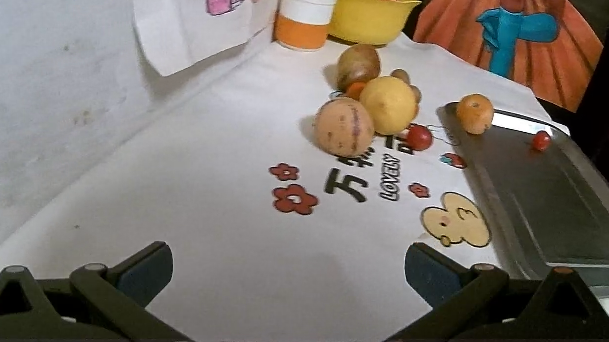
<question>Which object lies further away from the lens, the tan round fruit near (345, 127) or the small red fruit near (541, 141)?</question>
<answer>small red fruit</answer>
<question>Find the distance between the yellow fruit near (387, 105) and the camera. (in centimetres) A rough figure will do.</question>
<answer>32</answer>
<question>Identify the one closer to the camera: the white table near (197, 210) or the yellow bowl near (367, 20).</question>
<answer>white table</answer>
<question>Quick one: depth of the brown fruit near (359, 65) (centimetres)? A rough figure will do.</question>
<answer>41</answer>
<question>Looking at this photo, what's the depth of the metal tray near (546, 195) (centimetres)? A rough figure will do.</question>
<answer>30</answer>
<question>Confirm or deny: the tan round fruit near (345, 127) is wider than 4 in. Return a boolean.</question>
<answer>False</answer>
